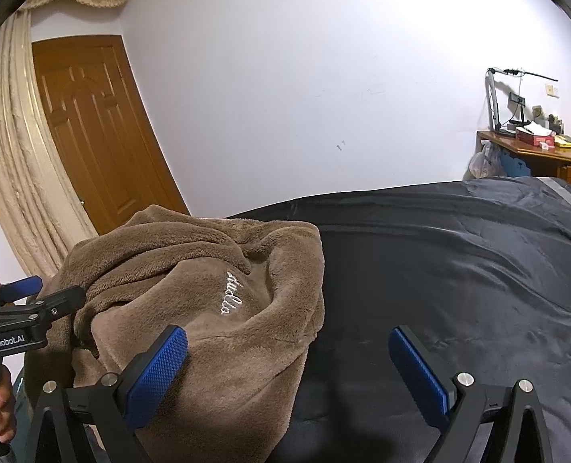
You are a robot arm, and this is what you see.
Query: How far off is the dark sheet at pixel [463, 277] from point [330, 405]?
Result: 0.174 metres.
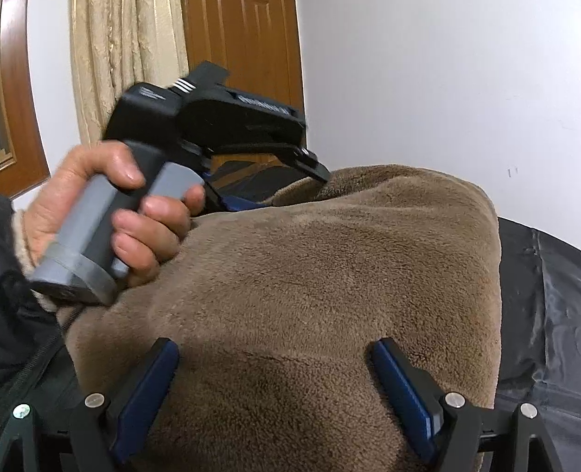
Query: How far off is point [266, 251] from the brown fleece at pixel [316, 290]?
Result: 0.034 metres.
